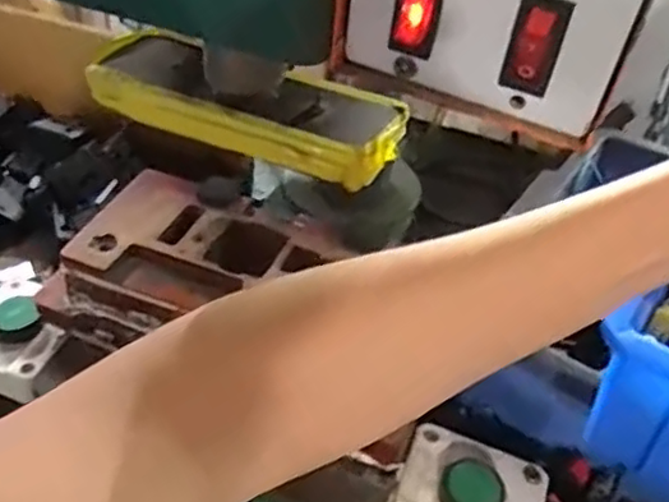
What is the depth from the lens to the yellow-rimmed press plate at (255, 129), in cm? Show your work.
Edges: (89, 64), (399, 155)
True size across the view ≈ 15.0 cm
Size in the image = √((399 - 89)² + (155 - 64)²) = 323 px
Focal length ≈ 760 px
Depth = focal length × true size / size in the image = 760 × 15.0 / 323 = 35.3 cm
